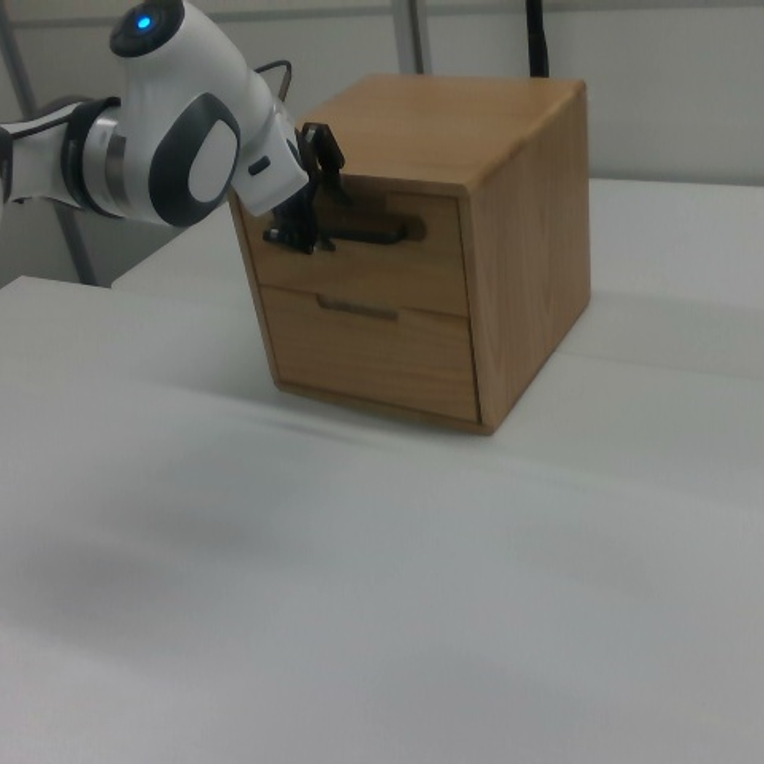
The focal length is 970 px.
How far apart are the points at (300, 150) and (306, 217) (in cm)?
9.1
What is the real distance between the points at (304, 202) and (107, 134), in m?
0.246
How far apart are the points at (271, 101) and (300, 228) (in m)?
0.190
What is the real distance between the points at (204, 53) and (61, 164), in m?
0.157
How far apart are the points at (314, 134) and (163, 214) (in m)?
0.265
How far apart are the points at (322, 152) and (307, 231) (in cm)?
8.7
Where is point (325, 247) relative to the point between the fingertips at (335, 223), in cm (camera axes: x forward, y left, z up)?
-2.1, 0.9, -3.0
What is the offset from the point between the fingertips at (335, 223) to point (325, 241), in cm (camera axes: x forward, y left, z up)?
-3.1, 0.8, -2.4
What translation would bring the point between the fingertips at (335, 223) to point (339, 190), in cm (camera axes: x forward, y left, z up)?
-2.6, -0.7, 3.3
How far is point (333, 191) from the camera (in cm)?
107.7
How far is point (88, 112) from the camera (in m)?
0.828
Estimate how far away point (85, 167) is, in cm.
81.2
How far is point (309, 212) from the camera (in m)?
1.016
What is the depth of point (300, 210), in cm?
101.0
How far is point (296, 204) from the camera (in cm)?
100.2
